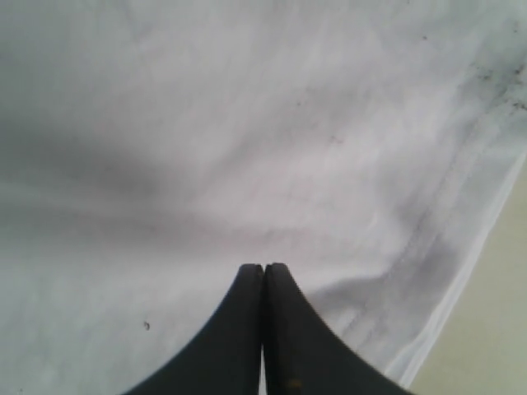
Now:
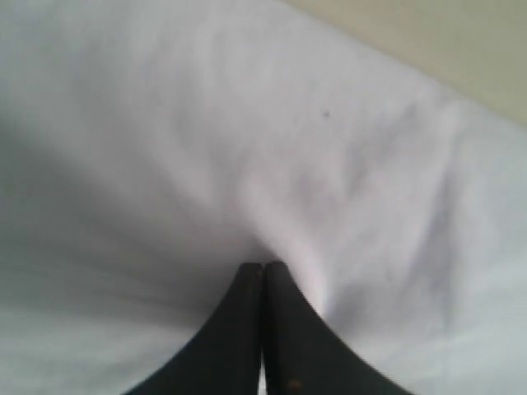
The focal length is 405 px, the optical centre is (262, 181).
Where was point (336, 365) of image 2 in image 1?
on the gripper
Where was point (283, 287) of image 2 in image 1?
on the gripper
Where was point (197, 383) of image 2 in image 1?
on the gripper
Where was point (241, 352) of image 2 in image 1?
on the gripper
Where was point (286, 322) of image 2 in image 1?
on the gripper
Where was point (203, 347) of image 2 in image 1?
on the gripper
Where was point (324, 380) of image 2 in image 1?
on the gripper
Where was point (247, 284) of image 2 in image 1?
on the gripper
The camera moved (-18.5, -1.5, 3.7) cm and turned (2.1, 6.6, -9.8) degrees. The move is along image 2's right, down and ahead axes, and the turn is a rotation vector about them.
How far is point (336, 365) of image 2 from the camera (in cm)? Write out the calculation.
Match in image 1: it moves with the camera, so can't triangulate
Depth ≈ 6.9 cm
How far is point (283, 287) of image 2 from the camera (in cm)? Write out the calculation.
Match in image 1: it moves with the camera, so can't triangulate
Depth ≈ 9.9 cm
